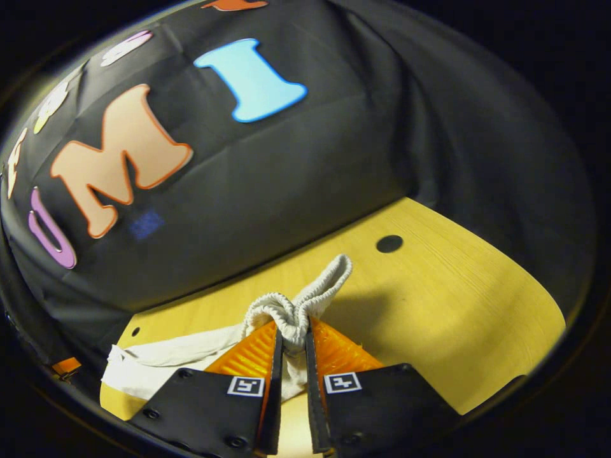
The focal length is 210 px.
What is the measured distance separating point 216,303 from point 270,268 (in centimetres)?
17.9

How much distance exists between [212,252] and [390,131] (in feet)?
1.774

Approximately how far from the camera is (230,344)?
10.91 inches

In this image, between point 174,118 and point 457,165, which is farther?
point 457,165

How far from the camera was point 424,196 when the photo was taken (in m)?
0.508

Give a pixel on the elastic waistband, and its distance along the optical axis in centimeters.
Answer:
(290, 312), 13.3 centimeters

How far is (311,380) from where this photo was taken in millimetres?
65

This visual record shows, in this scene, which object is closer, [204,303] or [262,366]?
[262,366]

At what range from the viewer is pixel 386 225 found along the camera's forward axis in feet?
1.466

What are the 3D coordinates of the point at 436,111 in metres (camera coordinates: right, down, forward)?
(0.365, -0.366, 0.381)

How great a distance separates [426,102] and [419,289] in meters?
0.532

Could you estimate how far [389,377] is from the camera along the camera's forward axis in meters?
0.057

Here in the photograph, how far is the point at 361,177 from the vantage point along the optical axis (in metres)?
0.444

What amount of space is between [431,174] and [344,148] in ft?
0.908

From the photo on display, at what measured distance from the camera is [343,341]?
0.100 m

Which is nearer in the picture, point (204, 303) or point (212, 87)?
point (212, 87)

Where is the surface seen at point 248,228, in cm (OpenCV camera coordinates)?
(-12.7, -0.1, 44.4)

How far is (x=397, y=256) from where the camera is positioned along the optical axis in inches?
13.79
